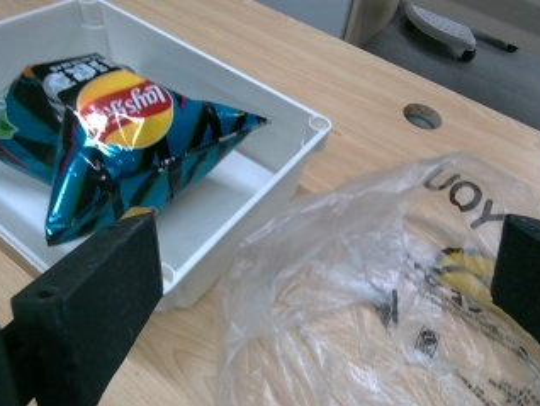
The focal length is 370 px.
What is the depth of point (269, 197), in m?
0.27
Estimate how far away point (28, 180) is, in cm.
31.7
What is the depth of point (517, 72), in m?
1.77
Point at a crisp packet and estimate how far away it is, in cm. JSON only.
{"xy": [146, 138], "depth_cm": 23.8}
